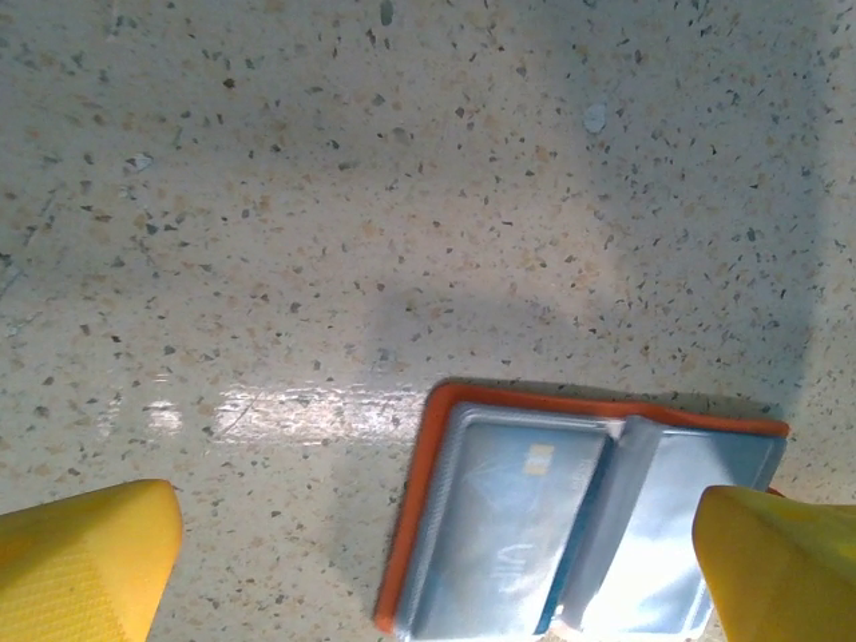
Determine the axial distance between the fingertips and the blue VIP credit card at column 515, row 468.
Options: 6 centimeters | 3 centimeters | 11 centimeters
6 centimeters

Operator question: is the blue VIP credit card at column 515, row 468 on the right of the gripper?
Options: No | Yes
Yes

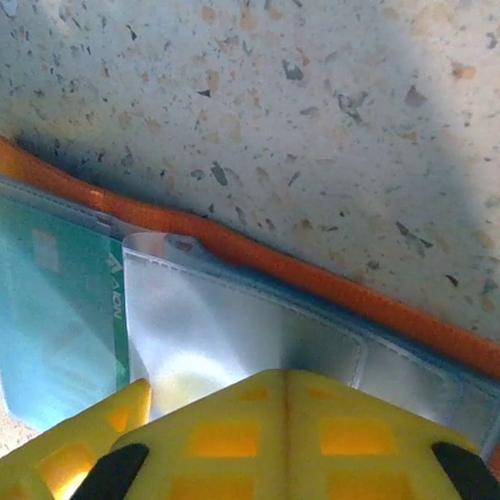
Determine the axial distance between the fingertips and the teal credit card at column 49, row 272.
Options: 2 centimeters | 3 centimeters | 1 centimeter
3 centimeters

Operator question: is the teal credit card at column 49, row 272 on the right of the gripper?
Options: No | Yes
No

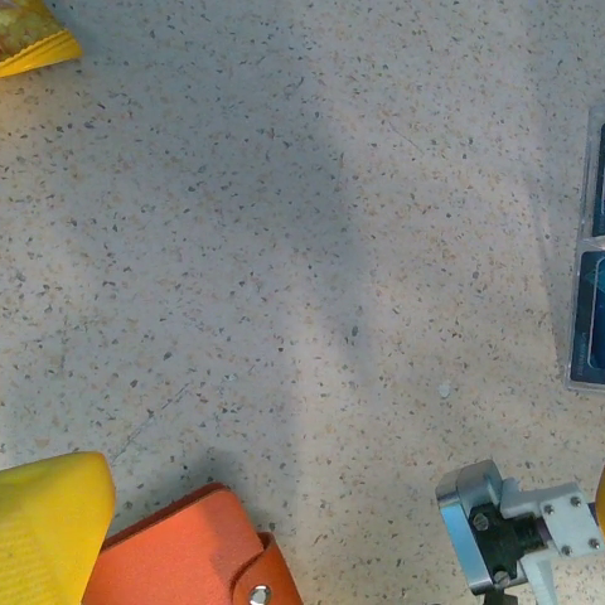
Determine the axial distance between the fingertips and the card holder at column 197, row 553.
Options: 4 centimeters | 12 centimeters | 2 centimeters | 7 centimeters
7 centimeters

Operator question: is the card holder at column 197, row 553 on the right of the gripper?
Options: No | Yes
No

